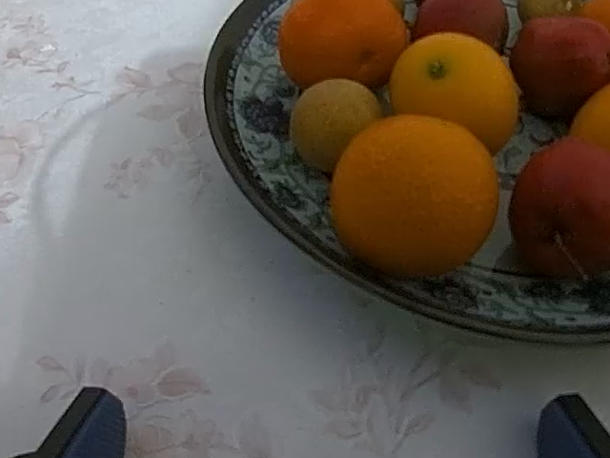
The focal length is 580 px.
Vertical direction of the orange at pixel <414, 183> from the small yellow fruit at pixel <335, 110> in the frame: down
Vertical direction in the photo, the blue patterned plate at pixel <250, 96> to the orange at pixel <414, 183>: down.
If the orange at pixel <414, 183> were picked up and set down at the blue patterned plate at pixel <250, 96>, it would have traveled across the image to the left.
